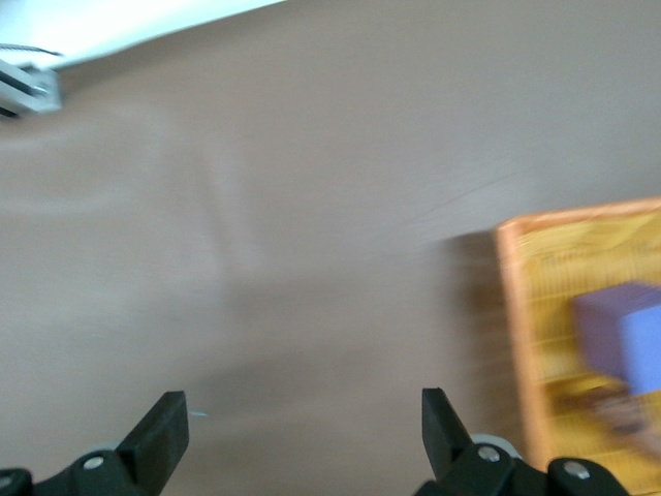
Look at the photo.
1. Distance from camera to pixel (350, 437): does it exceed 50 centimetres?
Nope.
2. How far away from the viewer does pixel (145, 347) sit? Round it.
Roughly 37 centimetres.
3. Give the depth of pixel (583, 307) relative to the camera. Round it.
Roughly 33 centimetres.
